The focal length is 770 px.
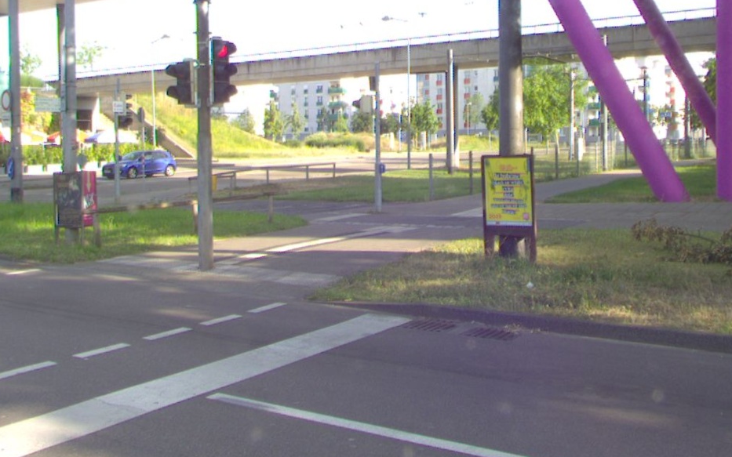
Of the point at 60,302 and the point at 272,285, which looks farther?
the point at 272,285

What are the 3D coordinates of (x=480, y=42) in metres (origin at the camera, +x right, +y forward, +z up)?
(6.54, 43.03, 10.18)

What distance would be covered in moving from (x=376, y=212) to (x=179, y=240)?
19.8 feet

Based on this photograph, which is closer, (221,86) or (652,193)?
(221,86)

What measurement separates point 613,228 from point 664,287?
5393 millimetres

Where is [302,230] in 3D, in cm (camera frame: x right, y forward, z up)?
(-121, 1478, -2)

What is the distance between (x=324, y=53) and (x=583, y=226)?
36.8 meters

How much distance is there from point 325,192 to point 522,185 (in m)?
17.6

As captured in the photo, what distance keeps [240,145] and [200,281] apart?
208ft

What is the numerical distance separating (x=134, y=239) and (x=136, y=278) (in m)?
3.79

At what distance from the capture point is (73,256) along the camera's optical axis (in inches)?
446

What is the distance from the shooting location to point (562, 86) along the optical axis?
60.4 meters

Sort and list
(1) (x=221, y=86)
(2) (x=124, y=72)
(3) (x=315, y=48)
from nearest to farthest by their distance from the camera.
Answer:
1. (1) (x=221, y=86)
2. (3) (x=315, y=48)
3. (2) (x=124, y=72)

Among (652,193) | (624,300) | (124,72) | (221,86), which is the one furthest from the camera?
(124,72)

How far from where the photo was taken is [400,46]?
45.9 meters

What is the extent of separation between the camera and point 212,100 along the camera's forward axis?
9.89 meters

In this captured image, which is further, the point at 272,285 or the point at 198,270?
the point at 198,270

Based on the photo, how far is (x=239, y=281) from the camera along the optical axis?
31.2 feet

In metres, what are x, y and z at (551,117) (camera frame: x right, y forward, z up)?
(14.37, 58.93, 8.30)

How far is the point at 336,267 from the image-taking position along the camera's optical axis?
10122 millimetres

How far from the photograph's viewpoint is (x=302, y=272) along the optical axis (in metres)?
9.97

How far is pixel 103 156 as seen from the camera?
50186 millimetres

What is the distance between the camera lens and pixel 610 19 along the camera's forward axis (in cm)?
3934
